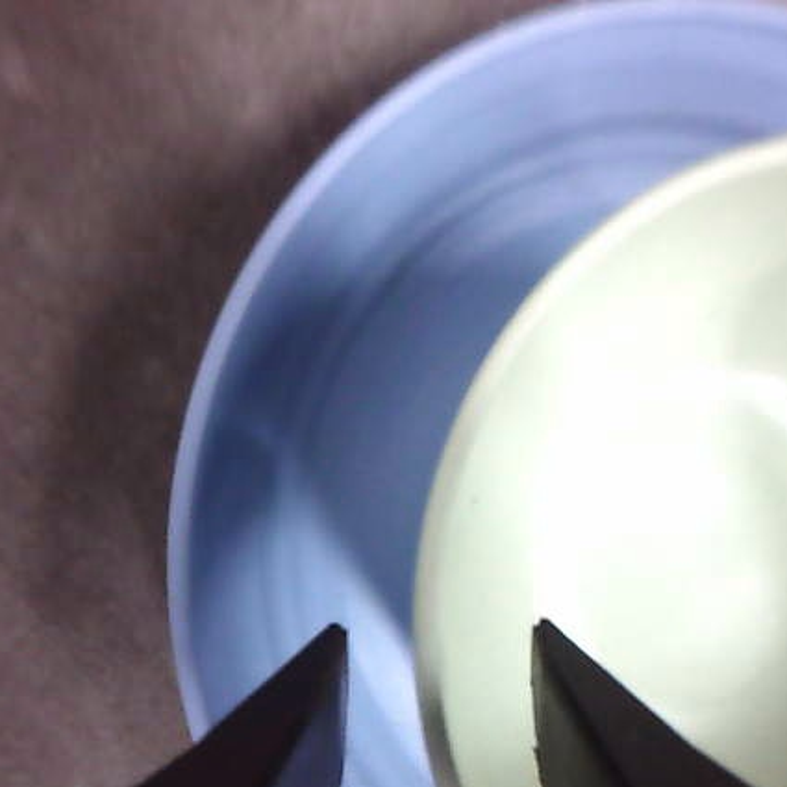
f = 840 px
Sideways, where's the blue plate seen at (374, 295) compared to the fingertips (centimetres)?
1.4 cm left

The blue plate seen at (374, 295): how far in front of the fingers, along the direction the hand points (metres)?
0.052 m

